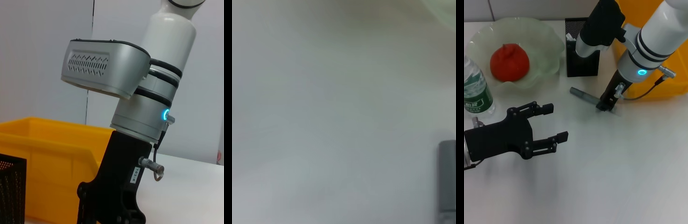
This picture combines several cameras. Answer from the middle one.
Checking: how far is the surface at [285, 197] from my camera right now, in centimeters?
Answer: ~20.1 cm.
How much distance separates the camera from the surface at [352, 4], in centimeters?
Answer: ~23.6 cm.
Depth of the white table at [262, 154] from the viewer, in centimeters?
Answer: ~20.7 cm.
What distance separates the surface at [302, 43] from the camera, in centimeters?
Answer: ~22.8 cm.
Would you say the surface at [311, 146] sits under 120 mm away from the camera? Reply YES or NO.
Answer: NO.
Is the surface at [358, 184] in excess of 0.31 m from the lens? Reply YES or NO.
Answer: NO.
